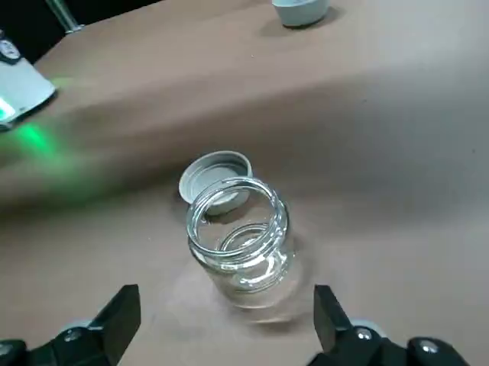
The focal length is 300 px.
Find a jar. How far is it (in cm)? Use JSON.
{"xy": [231, 259], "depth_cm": 22.3}
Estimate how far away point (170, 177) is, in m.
0.389
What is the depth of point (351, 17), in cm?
58.3
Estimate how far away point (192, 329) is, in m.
0.246
